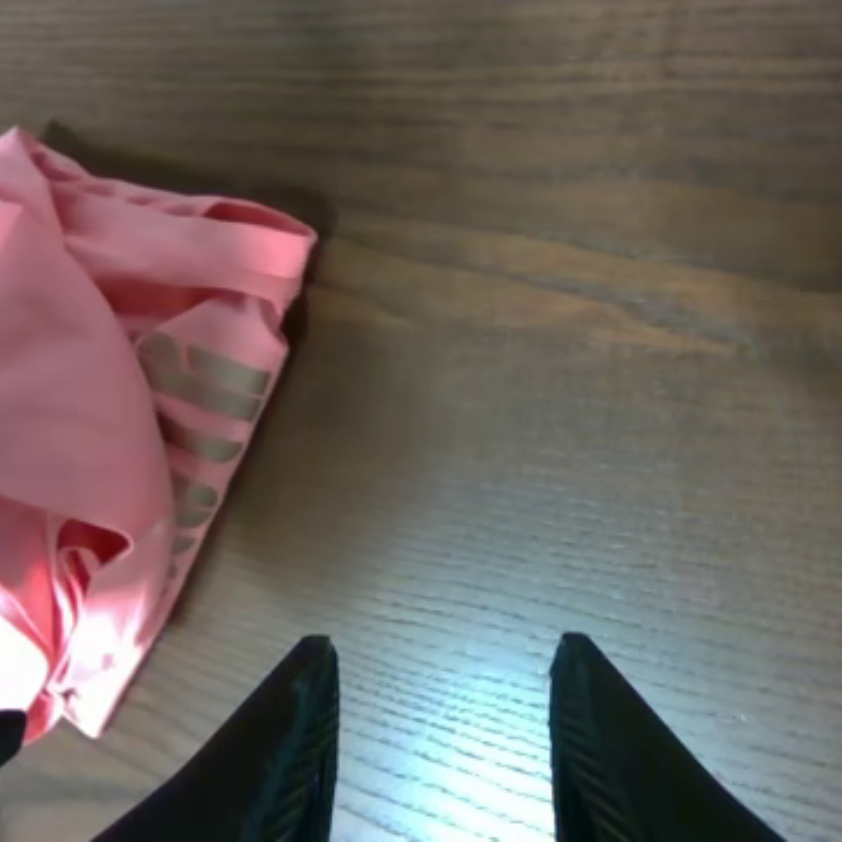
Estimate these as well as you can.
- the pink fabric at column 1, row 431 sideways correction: Left: 5 in
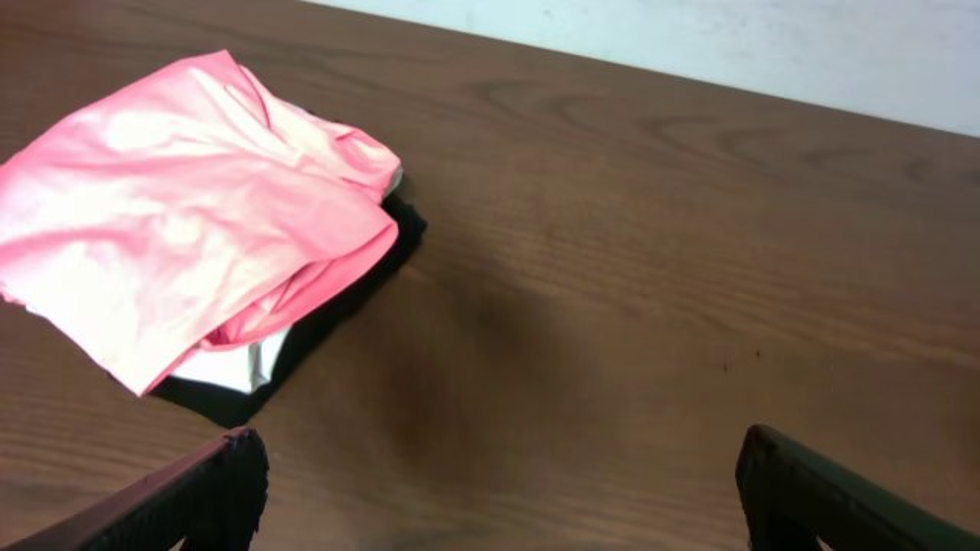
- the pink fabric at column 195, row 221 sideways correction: Left: 7 in
